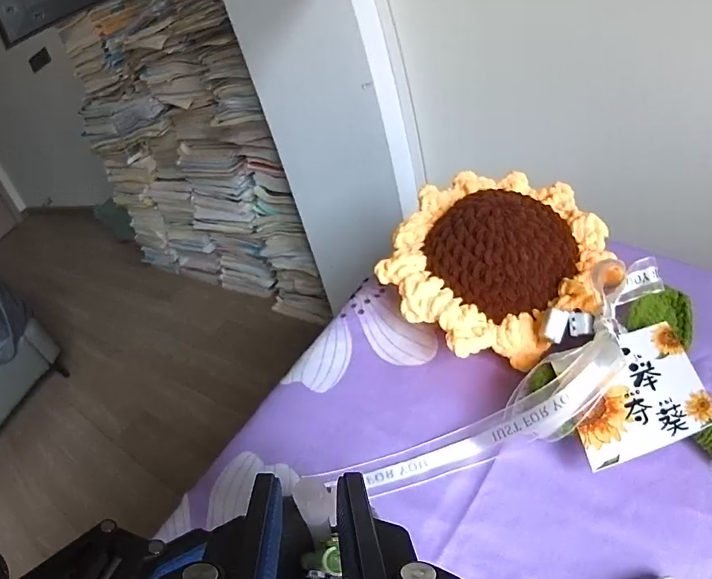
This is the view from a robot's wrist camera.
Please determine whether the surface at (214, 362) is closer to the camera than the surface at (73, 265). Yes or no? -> Yes.
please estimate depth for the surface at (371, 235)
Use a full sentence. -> The photo places the surface at (371, 235) at a depth of 83.2 centimeters.
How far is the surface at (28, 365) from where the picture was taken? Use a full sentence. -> The z-distance from the camera to the surface at (28, 365) is 111.8 centimeters.
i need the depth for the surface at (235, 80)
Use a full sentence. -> The photo places the surface at (235, 80) at a depth of 83.8 centimeters.
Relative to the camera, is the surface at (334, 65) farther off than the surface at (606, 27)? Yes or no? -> Yes.
